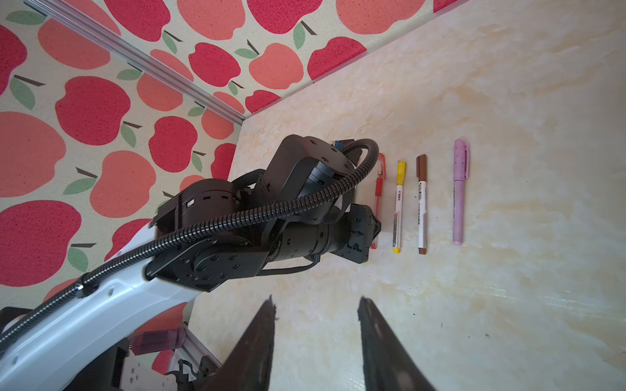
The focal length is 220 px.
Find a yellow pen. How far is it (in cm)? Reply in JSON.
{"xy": [401, 162], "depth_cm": 35.9}
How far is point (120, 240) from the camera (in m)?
0.633
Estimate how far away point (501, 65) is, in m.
0.312
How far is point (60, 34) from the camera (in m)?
0.578
